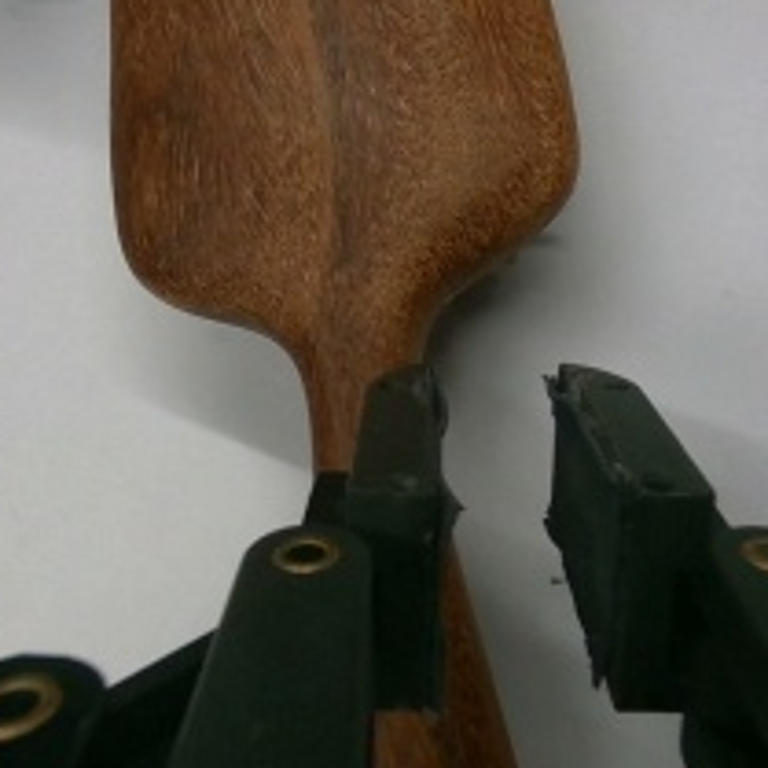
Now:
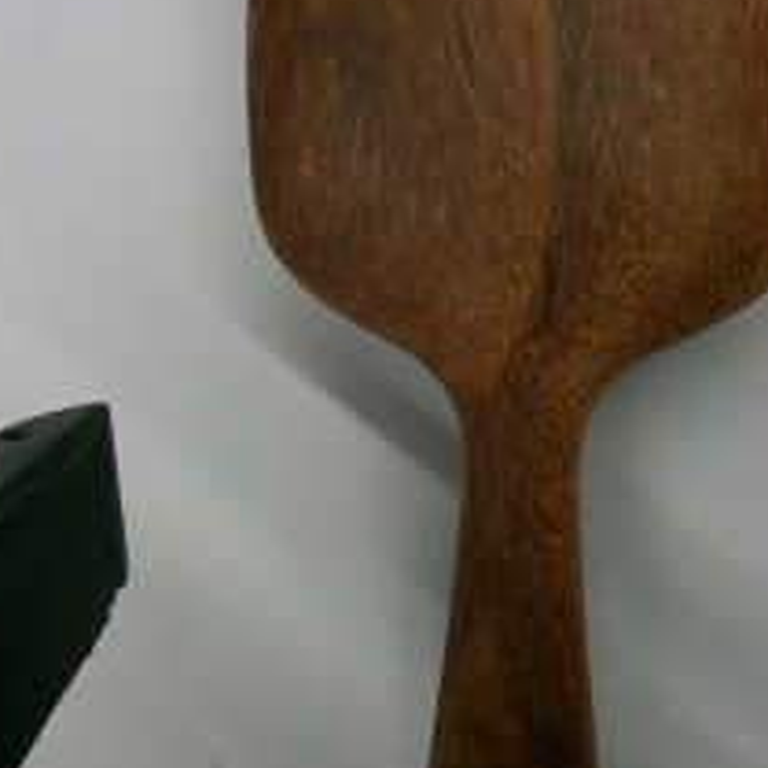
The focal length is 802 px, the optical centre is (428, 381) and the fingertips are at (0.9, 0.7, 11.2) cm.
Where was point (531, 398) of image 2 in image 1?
[347, 322]
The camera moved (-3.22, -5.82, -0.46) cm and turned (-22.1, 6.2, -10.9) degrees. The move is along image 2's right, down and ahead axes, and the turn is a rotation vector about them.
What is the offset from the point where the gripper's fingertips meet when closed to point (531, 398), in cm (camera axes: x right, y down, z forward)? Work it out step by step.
In image 1: (347, 322)
Lens distortion: small
Without the rotation = (347, 322) rotated by (22.1, -6.2, 10.9) degrees = (289, -44)
Shift in y = -44 − 398 = -442 px
Pixels from centre = -44 − 381 = -425 px
Depth = (focal length × move down − pixels from centre × move ahead) ÷ shift = (802 × (-5.82) − (-425) × (-0.46)) ÷ (-442) = (-4667.64 − 195.5) ÷ (-442) = -4863.14 ÷ (-442) = 11.0 cm
Right of the camera = (x − centre x) × depth ÷ focal length = (531 − 428) × 11.0 ÷ 802 = 1.4 cm
Down from the camera = (y − centre y) × depth ÷ focal length = (398 − 381) × 11.0 ÷ 802 = 0.2 cm
From the fingertips = (right, down, depth) − fingertips = (1.4, 0.2, 11.0) − (0.9, 0.7, 11.2) = (0.5, -0.5, -0.2) cm
Between the fingers? yes
